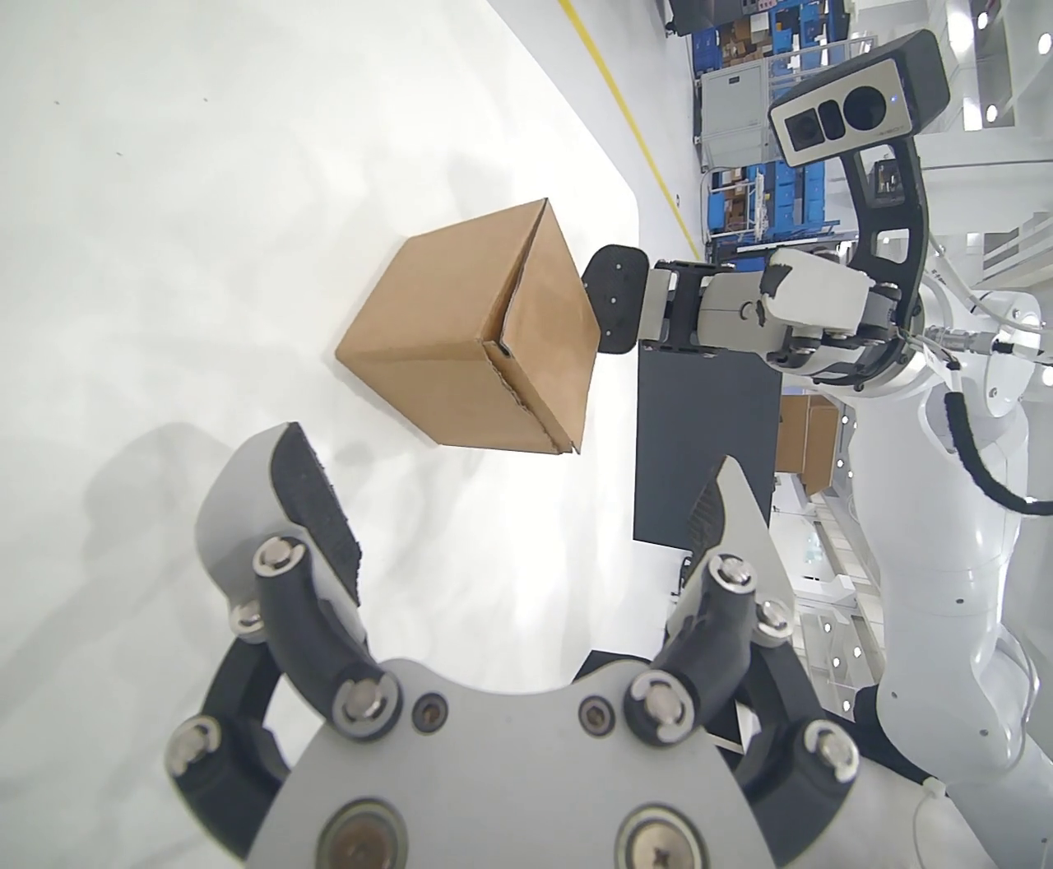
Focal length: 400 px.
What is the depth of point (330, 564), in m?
0.080
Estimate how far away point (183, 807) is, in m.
0.121
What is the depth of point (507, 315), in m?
0.133
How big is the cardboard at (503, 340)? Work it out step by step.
Physical size ~ 11.4 cm
Endpoints: (363, 382), (593, 314)
Apparent size = sqrt((593 - 363)**2 + (382 - 314)**2) = 240 px
